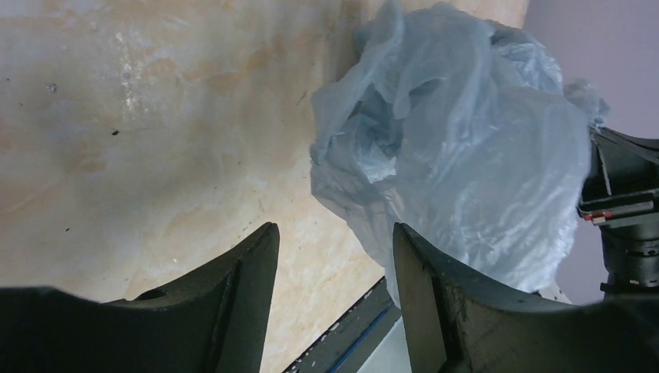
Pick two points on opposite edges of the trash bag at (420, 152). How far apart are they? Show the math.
Physical span: about 12.5 cm
Edge pixels: (311, 152), (589, 152)
Span in pixels = 589 - 311 = 278 px
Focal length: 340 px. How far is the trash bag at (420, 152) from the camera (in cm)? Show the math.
Distance = focal length * physical span / span in pixels = 340 * 12.5 / 278 = 15.3 cm
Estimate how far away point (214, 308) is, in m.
0.073
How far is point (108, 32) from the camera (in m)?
0.116
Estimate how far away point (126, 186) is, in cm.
13.6
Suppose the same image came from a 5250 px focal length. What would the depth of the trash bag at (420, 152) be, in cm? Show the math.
Distance = focal length * physical span / span in pixels = 5250 * 12.5 / 278 = 236.1 cm
